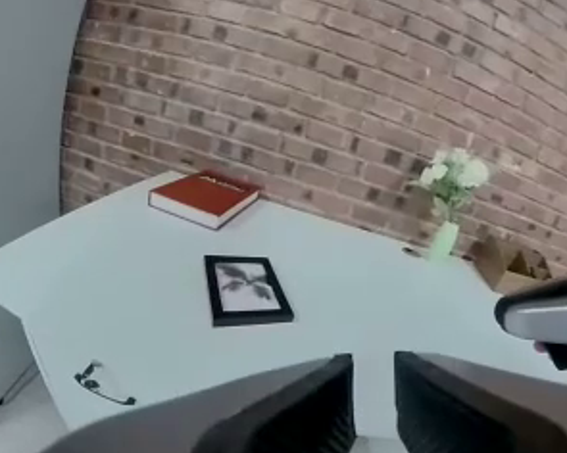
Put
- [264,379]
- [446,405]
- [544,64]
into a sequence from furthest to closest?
[544,64], [264,379], [446,405]

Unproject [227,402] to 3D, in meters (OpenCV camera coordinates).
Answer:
(-0.017, 0.048, 0.076)

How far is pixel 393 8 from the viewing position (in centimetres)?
58.9

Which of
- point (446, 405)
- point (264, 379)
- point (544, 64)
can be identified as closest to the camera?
point (446, 405)

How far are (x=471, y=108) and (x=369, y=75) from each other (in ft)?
0.982

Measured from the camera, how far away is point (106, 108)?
843 millimetres

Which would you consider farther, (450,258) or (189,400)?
(450,258)

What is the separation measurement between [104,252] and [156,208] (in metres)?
0.191

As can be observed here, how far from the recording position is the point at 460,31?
22.35 inches

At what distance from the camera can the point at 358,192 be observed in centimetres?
79.1

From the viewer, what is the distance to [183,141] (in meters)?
0.833

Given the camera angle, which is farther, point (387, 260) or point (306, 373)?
point (387, 260)

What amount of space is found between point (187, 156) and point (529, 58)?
40.64 inches

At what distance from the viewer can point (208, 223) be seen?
614 millimetres

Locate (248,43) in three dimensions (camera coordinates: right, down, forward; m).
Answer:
(-0.112, -0.476, 0.699)

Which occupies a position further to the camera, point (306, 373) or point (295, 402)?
point (306, 373)

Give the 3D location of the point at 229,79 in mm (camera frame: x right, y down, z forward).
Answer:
(-159, -389, 745)

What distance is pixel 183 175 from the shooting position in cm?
86.8

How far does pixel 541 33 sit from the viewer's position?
0.501 m

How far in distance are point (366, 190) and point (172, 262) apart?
53.1 centimetres

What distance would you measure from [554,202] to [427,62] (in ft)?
2.045

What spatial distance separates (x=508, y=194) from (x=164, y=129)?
1049 millimetres

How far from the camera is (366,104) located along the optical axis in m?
0.697
